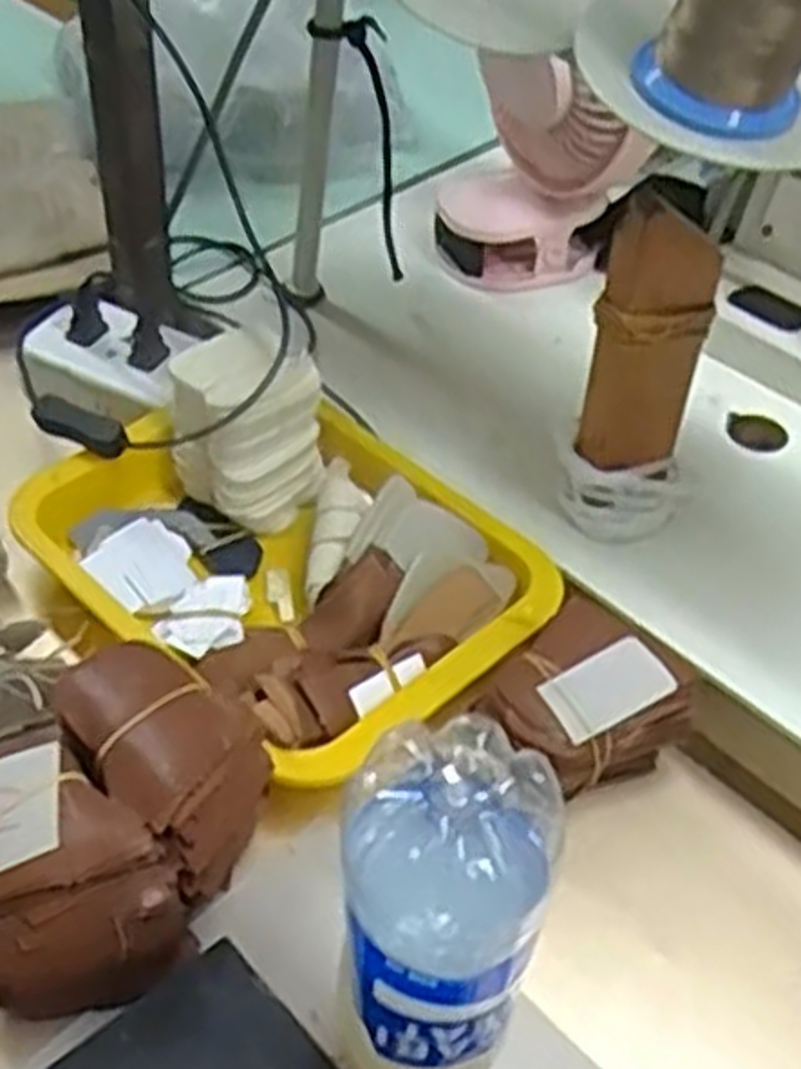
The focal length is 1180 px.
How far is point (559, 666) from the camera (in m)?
0.515
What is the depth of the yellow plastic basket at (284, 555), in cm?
63.4
